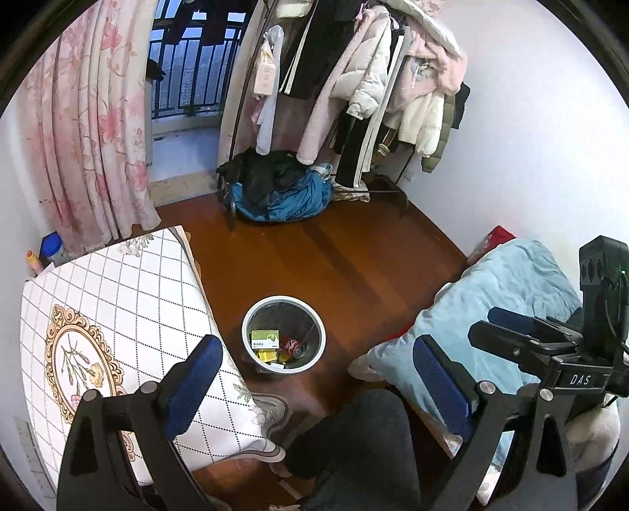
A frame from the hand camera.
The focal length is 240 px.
camera to the bench at [118, 315] distance pls
Reply in plain English. The depth at the bench at [118, 315] is 38.8 cm.
I need to know which of the point at [259, 289] and the round grey bin at [284, 333] is farther from the camera. Reply in plain English. Looking at the point at [259, 289] and the round grey bin at [284, 333], the one further back is the point at [259, 289].
Give me the depth of the point at [214, 342]. Reply in plain English. From the viewpoint of this photo, the point at [214, 342] is 10.1 cm away.
I'd like the distance from the camera to the point at [146, 269]. Reply in plain English. From where the picture was taken, the point at [146, 269] is about 48.3 cm away.
What's the depth of the point at [383, 160] in this frame? Reply in plain English. Along the camera's viewing axis, the point at [383, 160] is 195.5 cm out.
How far is the point at [309, 422] from where the picture was taken? Reply in plain English. From where the picture was taken, the point at [309, 422] is about 71.1 cm away.
What's the distance to the point at [233, 204] from the camera position? Reply in plain English. The point at [233, 204] is at a depth of 115.9 cm.
